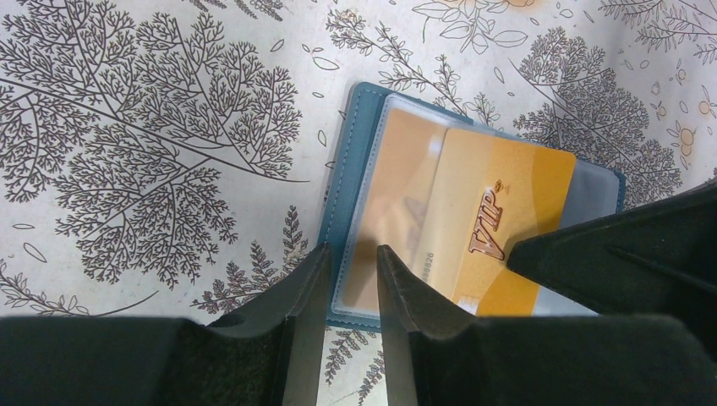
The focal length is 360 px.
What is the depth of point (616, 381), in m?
0.030
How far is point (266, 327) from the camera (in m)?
0.067
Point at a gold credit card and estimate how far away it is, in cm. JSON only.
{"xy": [409, 150], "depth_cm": 15.7}
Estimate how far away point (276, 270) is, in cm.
14.9
